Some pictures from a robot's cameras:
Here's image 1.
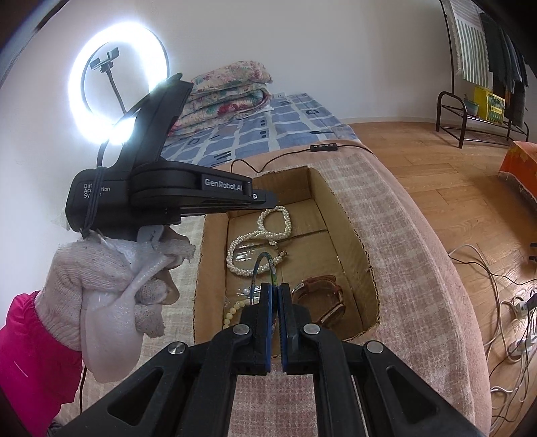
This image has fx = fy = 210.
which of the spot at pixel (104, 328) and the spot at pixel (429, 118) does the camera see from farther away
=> The spot at pixel (429, 118).
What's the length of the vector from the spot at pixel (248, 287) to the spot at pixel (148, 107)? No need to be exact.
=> Around 9 inches.
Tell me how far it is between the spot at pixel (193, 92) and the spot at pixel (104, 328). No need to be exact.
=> Around 44 inches.
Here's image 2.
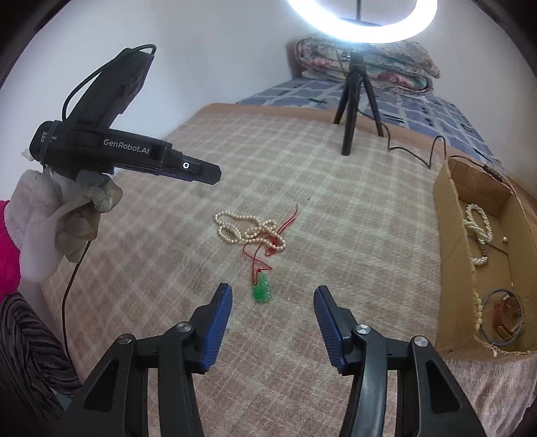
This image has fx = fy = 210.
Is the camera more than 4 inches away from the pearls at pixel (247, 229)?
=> Yes.
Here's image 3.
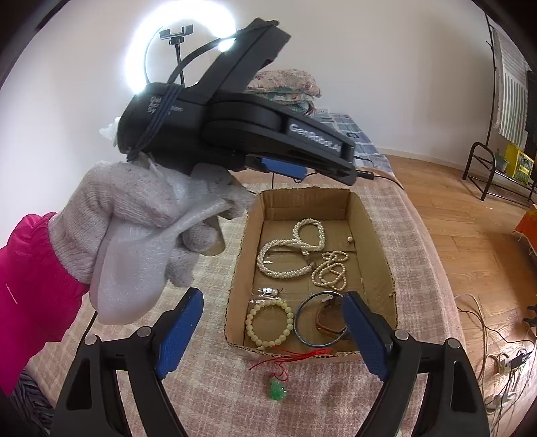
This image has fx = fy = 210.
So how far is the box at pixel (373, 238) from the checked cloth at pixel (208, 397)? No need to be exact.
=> Around 11 inches.
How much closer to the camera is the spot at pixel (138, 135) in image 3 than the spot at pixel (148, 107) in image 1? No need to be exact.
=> 1 inch.
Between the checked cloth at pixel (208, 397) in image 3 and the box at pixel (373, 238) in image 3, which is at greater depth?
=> The box.
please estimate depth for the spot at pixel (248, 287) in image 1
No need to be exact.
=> Around 10 inches.
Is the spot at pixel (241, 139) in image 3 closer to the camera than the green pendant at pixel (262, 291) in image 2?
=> Yes.
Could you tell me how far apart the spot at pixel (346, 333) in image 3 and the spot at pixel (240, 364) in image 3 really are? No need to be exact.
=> Around 5 inches.
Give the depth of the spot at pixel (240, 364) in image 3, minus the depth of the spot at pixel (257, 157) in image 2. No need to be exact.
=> -6 inches.
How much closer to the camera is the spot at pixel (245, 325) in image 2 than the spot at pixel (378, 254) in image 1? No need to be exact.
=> 3 inches.
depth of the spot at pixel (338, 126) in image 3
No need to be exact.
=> Around 39 inches.
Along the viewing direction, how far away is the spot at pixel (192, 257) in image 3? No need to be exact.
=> Around 5 inches.
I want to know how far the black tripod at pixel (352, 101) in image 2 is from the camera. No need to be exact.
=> Around 11 inches.
